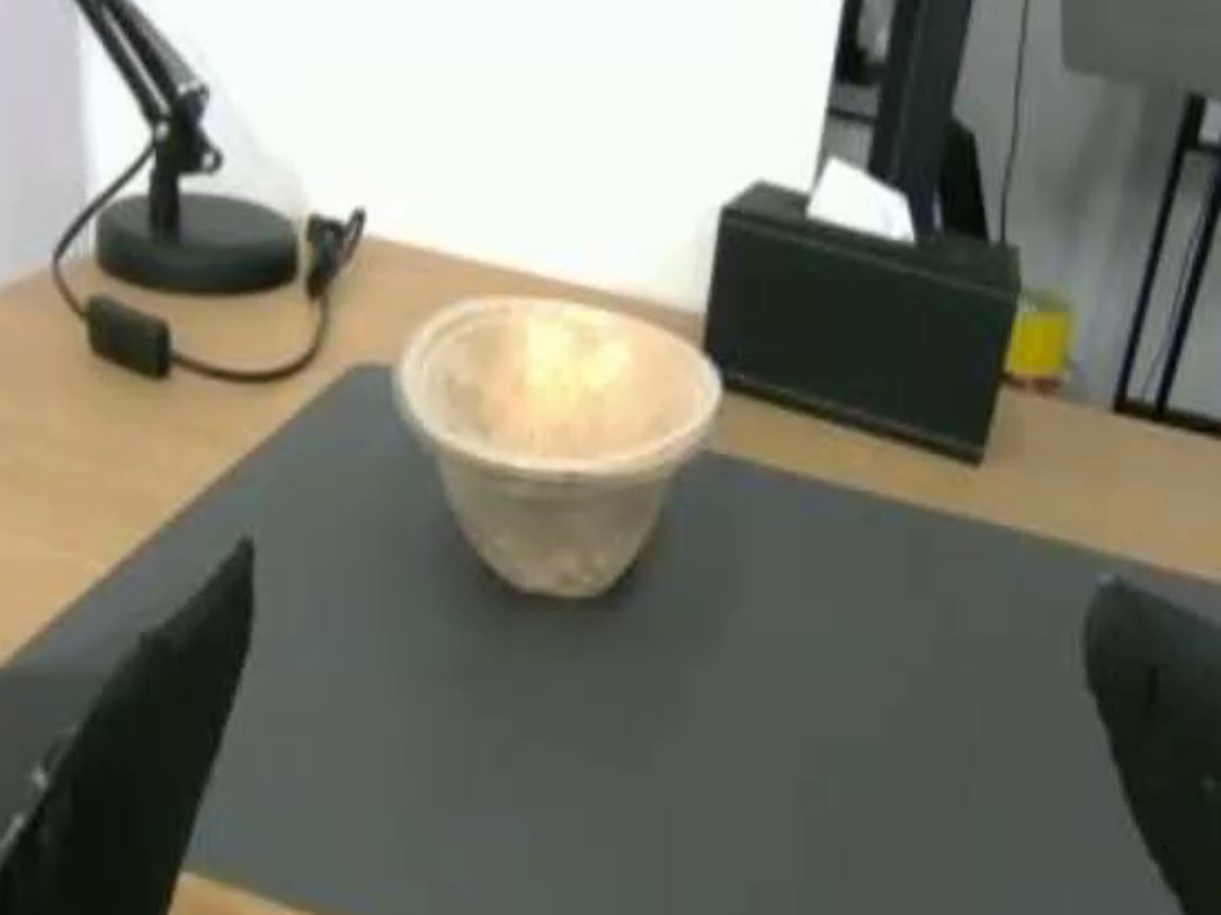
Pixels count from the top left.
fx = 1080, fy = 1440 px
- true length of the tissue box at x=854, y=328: 19 centimeters.
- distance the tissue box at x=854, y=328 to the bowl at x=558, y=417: 25 centimeters.
